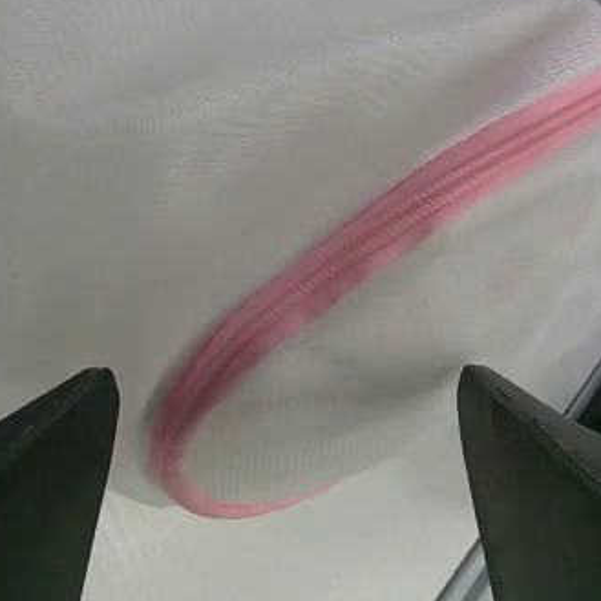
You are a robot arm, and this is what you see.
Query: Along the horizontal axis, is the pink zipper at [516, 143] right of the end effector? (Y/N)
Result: Y
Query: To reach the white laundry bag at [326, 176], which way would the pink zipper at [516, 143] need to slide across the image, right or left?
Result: left
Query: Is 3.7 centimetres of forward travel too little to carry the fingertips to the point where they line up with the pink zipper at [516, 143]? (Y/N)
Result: N
